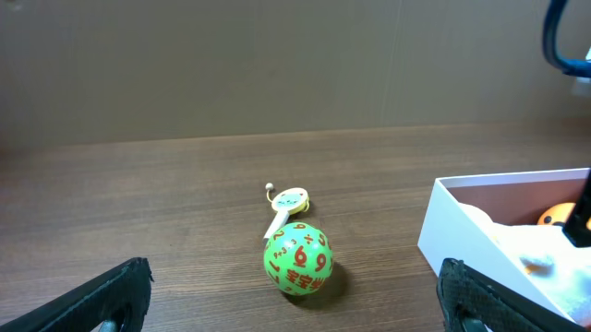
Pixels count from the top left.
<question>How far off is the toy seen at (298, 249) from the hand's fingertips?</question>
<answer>16.7 cm</answer>
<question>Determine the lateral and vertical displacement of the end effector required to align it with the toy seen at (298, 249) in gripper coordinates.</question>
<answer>right 0.2 cm, down 10.5 cm</answer>
